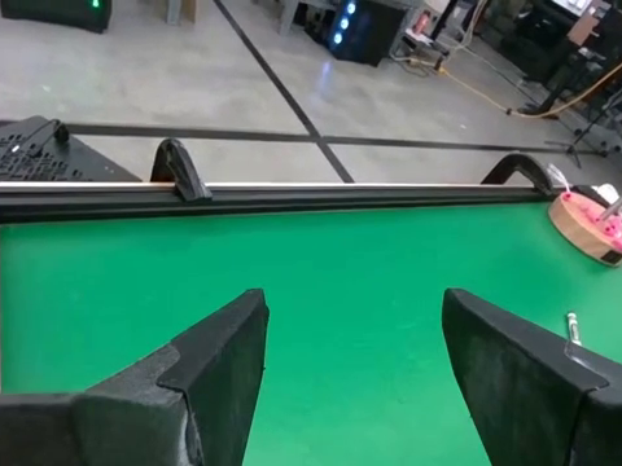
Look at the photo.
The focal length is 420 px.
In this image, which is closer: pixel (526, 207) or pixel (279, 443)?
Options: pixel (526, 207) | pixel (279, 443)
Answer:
pixel (279, 443)
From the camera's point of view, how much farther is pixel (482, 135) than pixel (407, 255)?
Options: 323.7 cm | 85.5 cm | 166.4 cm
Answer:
166.4 cm
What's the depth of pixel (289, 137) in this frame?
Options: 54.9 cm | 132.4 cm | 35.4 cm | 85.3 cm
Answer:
132.4 cm
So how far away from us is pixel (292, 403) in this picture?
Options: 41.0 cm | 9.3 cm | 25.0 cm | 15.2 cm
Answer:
25.0 cm
